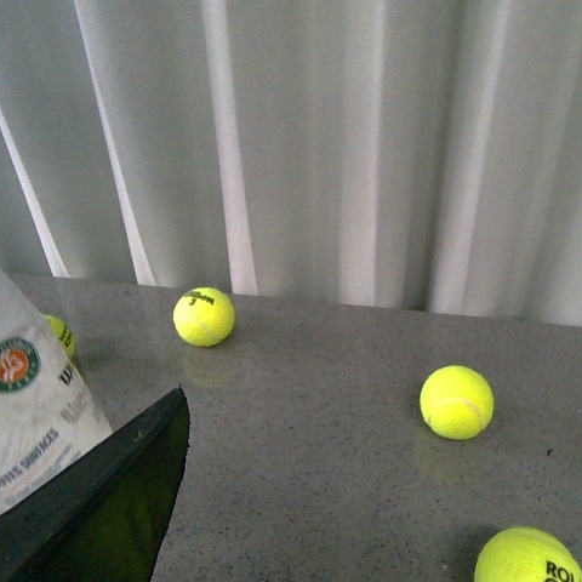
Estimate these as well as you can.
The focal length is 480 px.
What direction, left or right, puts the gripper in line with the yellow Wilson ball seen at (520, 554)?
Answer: Right.
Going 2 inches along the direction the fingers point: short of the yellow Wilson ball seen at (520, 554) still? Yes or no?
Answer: Yes.
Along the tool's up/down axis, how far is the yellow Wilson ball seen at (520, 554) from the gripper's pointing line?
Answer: Down: 8.6 inches.
